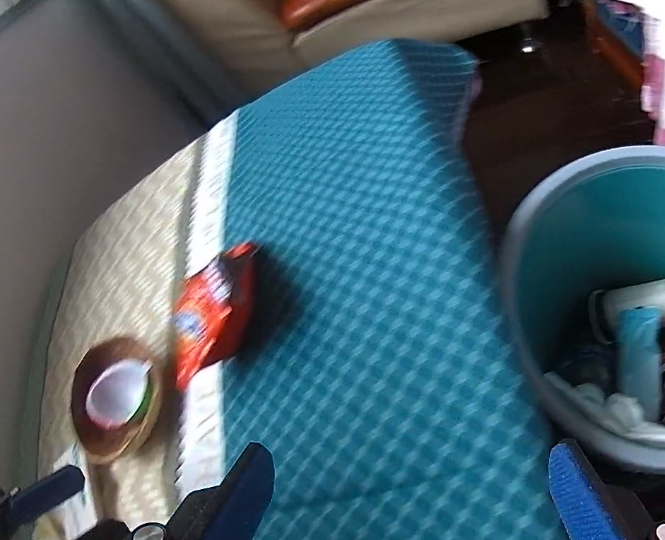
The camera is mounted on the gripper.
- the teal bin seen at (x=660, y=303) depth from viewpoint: 0.32m
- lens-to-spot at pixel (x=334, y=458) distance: 0.21m
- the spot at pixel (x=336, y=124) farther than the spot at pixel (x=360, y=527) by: 0.18m
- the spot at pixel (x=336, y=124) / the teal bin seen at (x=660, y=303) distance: 0.34m
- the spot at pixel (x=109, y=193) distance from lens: 0.84m
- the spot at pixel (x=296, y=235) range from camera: 0.32m
